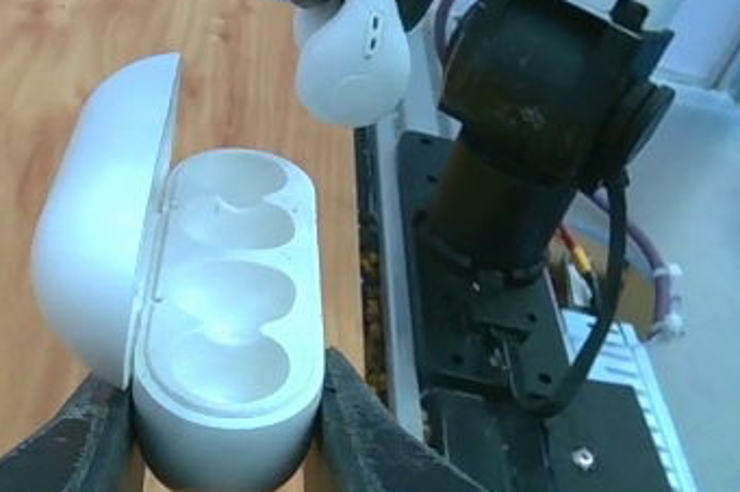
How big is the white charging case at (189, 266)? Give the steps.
True size ≈ 5.2 cm
Endpoints: (80, 113), (309, 435)
Size in pixels = √((309 - 80)² + (435 - 113)²) = 395 px
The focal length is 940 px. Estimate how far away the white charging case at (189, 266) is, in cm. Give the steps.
Distance = focal length × true size / size in pixels = 940 × 5.2 / 395 = 12.4 cm
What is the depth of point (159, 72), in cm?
13.6
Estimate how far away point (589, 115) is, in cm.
37.3
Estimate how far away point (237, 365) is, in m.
0.115
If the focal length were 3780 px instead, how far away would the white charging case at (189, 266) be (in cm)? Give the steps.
Distance = focal length × true size / size in pixels = 3780 × 5.2 / 395 = 49.8 cm
